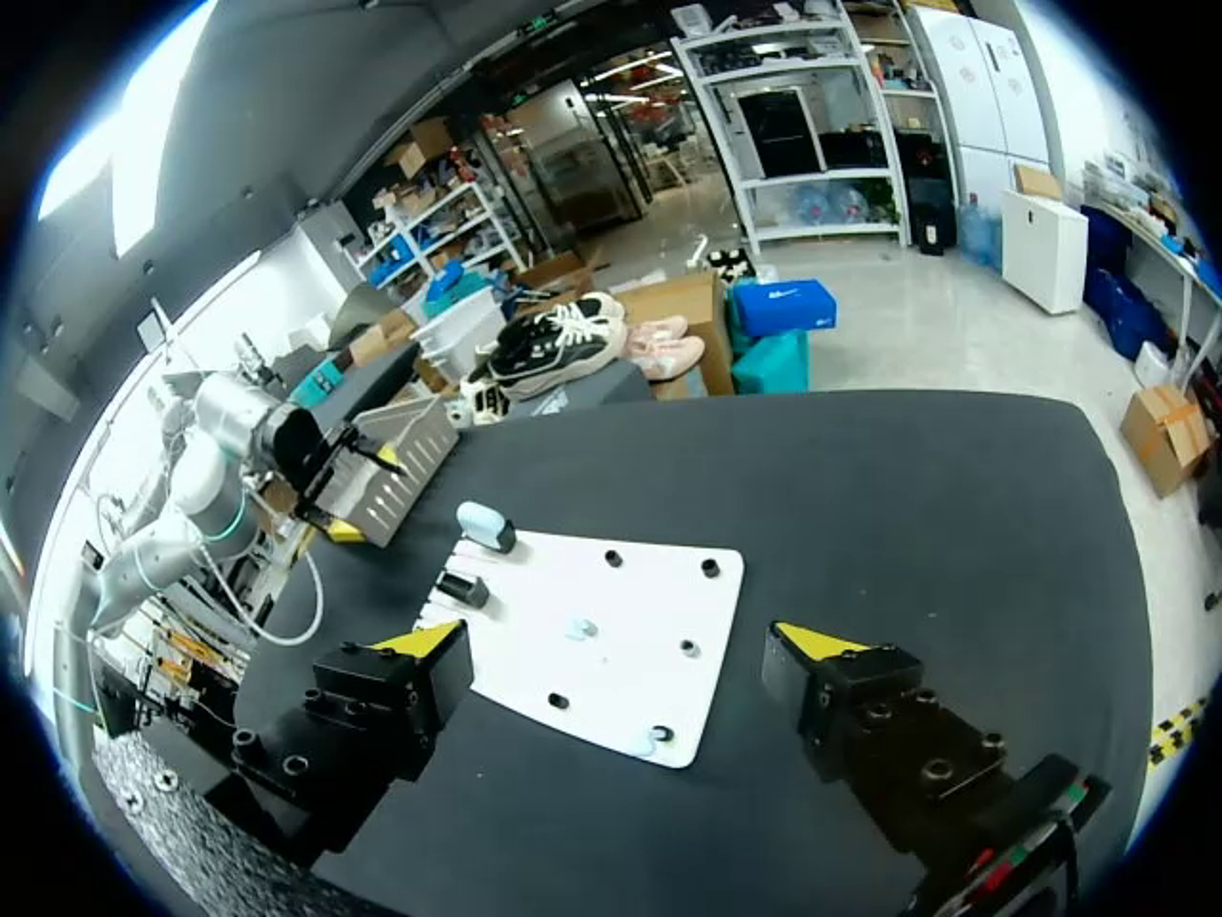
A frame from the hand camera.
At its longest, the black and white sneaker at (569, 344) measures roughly 287 mm.
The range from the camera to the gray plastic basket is 476 mm.
